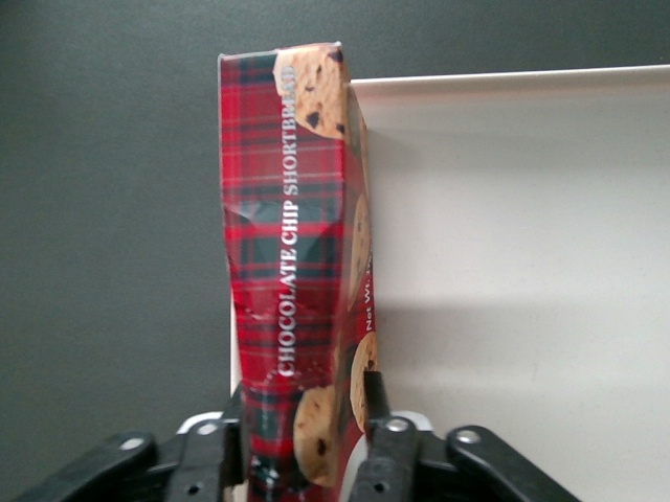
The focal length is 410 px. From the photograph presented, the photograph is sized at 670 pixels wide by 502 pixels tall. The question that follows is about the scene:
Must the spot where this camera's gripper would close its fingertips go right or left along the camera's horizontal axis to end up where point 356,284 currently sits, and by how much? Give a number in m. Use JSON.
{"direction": "right", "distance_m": 0.019}

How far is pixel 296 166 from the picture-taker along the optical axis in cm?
11.2

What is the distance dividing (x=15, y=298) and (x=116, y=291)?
2.41 inches

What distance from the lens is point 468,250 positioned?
207 millimetres

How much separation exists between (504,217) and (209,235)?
0.15 metres

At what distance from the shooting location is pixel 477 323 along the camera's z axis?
20.5cm

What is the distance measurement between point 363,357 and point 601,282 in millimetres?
128

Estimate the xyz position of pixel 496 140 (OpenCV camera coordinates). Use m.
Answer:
(0.082, -0.060, 0.210)

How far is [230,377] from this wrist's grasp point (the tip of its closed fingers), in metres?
0.07

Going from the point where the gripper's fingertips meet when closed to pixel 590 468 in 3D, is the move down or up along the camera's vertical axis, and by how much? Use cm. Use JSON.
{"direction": "down", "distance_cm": 5.0}

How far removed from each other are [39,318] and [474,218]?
0.803ft

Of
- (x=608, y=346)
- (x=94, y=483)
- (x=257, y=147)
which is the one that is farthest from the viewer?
(x=608, y=346)

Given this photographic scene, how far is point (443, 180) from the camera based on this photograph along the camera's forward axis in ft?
0.69

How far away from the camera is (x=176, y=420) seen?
0.21 m

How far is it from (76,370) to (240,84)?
0.19 m

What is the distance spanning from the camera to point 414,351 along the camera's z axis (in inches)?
8.14

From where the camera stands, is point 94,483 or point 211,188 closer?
point 94,483

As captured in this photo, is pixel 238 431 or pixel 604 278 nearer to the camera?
pixel 238 431

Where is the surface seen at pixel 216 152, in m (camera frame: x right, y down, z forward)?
(-0.067, -0.057, 0.222)

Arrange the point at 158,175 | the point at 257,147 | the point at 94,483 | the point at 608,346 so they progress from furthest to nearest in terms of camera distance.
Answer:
the point at 158,175 → the point at 608,346 → the point at 257,147 → the point at 94,483

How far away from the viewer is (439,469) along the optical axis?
103 mm

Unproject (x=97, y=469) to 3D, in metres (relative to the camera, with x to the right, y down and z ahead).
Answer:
(-0.058, 0.051, 0.097)

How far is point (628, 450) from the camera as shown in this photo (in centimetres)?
19.5

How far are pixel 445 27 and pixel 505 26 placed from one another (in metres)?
0.03

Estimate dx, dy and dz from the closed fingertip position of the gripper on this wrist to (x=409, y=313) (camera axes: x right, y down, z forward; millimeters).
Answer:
(49, -23, 44)

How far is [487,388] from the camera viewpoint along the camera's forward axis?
0.664ft

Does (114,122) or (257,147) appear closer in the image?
(257,147)
